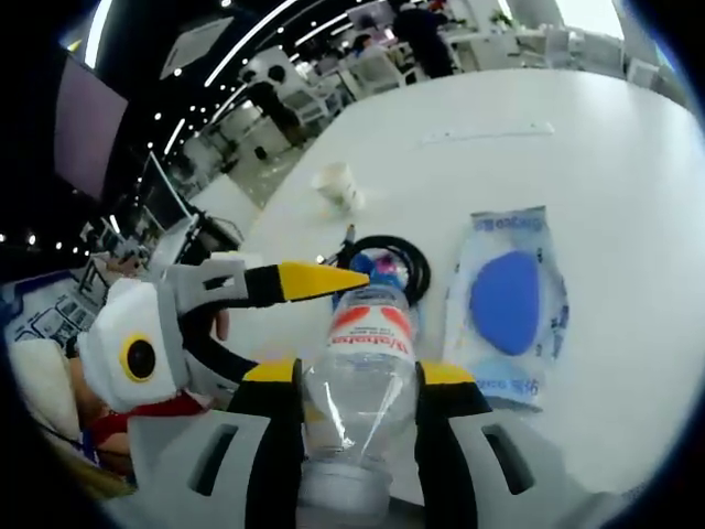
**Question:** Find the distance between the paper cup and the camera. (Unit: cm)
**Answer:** 34.8 cm.

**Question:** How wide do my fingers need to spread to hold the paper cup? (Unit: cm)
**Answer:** 5.8 cm.

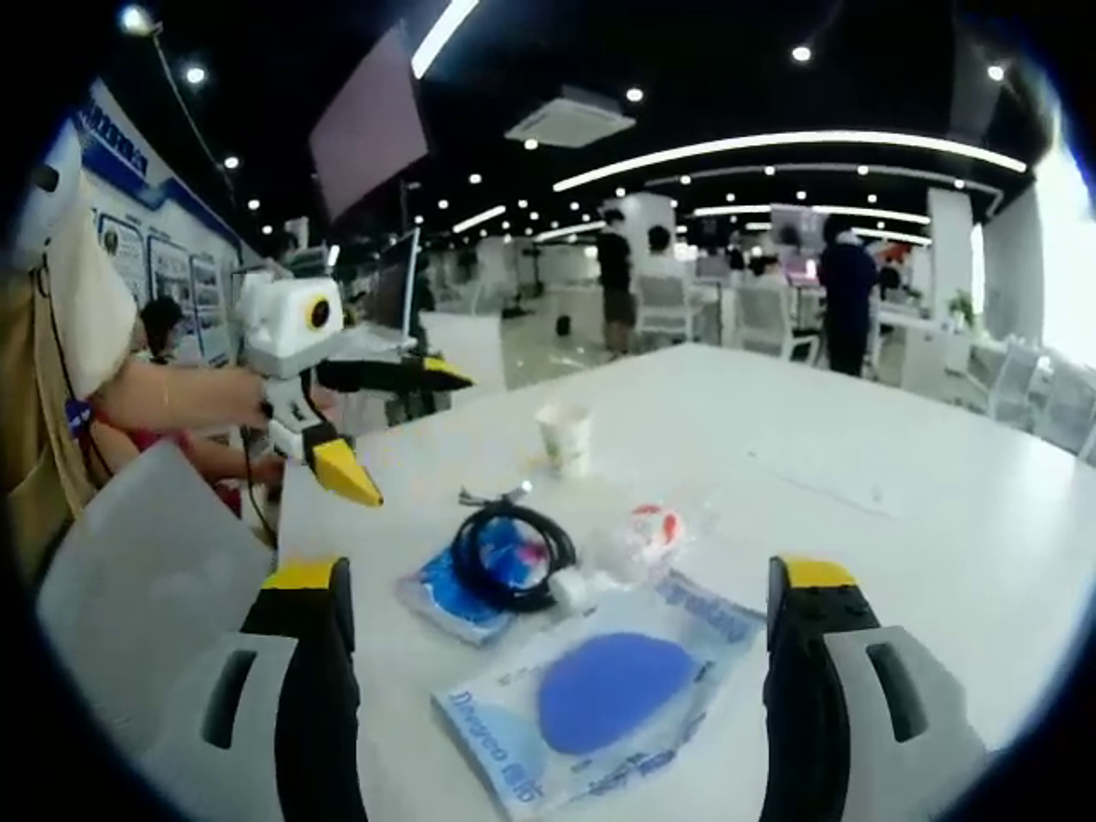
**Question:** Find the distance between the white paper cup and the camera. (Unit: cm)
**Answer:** 43.0 cm.

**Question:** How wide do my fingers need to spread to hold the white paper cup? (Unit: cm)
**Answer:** 5.4 cm.

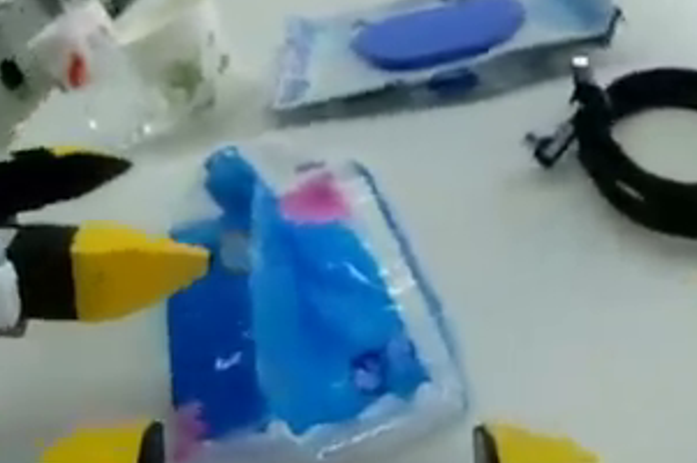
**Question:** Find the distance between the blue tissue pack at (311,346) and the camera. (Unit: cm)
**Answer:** 15.5 cm.

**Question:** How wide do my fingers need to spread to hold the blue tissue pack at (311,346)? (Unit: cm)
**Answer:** 10.4 cm.

